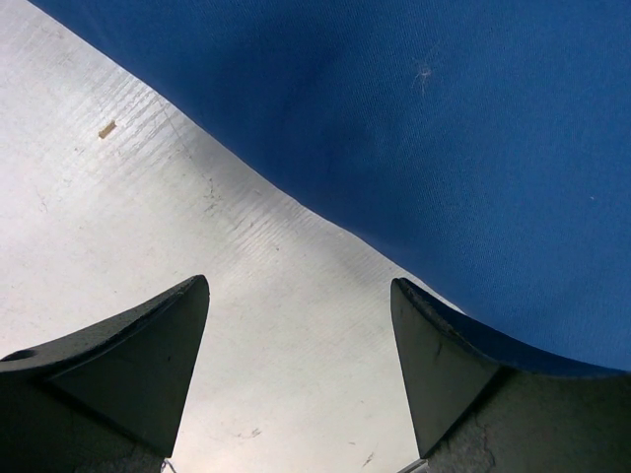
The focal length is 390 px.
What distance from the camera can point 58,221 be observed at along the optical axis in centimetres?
19.6

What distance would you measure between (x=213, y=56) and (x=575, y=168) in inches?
6.27

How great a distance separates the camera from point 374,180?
6.80 inches

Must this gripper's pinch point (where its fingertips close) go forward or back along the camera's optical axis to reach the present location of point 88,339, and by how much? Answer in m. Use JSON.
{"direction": "back", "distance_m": 0.065}

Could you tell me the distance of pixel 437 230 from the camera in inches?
7.01

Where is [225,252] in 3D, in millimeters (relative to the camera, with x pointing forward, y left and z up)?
(218, 51, -6)

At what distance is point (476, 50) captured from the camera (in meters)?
0.148

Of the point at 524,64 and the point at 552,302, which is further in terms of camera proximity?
the point at 552,302

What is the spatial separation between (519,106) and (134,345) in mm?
162

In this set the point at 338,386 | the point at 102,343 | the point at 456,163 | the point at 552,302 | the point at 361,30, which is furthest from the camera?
the point at 338,386

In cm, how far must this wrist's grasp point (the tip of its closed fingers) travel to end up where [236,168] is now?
8.1

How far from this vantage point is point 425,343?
0.105m

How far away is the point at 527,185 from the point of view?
169 millimetres

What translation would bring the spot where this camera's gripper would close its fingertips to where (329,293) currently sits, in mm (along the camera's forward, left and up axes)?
(91, -14, -15)

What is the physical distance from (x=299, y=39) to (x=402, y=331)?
0.374 feet

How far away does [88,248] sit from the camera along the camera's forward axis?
20.5cm

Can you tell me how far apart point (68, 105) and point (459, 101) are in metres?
0.171

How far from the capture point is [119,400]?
3.25 inches

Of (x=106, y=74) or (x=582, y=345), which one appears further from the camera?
(x=582, y=345)

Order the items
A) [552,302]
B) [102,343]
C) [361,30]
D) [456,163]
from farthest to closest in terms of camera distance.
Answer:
[552,302], [456,163], [361,30], [102,343]

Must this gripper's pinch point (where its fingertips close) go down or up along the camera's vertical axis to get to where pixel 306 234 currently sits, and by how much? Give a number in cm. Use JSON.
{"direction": "up", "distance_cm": 2.1}

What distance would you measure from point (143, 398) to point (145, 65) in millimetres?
138

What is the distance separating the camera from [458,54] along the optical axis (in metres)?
0.149

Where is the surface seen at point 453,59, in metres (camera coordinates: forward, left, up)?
(0.150, -0.053, 0.071)

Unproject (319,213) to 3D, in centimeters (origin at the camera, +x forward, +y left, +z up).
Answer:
(21.1, -0.2, 1.5)

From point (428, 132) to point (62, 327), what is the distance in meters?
0.227

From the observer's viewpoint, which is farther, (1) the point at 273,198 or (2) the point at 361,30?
(1) the point at 273,198
